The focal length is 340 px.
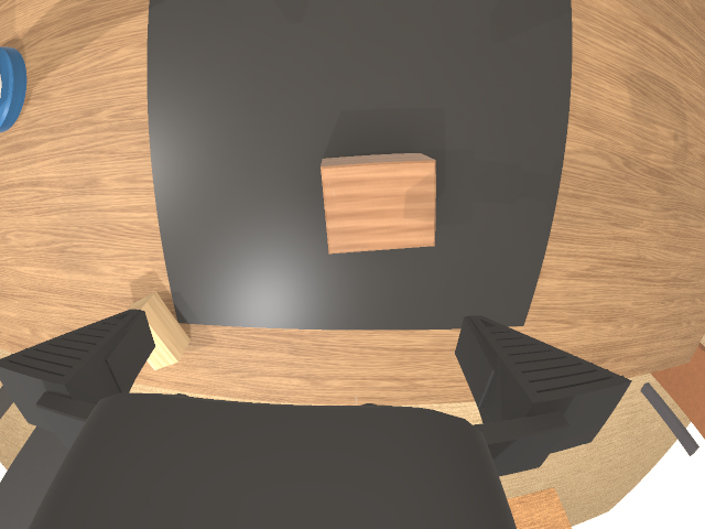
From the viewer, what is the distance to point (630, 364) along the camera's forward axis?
369 mm

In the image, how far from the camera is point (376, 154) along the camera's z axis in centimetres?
23.9

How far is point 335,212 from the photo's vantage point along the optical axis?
212 mm

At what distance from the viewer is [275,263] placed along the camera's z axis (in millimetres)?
272

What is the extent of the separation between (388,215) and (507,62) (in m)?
0.157

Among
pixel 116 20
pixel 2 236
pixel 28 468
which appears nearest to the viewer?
pixel 116 20

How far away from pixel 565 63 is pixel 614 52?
0.225 feet

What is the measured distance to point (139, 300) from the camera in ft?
0.922

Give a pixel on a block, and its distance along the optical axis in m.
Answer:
(379, 202), 0.211 m

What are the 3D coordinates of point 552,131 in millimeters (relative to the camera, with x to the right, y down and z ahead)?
(167, -109, 236)

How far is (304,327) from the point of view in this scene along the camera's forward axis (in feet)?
0.982

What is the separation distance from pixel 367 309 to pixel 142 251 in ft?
0.677

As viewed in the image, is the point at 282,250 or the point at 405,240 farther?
the point at 282,250

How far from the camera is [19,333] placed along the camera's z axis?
0.295 meters

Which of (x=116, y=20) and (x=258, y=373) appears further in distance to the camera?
(x=258, y=373)

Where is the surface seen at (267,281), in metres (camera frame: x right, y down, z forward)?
(-0.071, 0.014, 0.278)

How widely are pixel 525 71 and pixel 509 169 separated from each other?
3.24 inches

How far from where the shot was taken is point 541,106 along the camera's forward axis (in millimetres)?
227
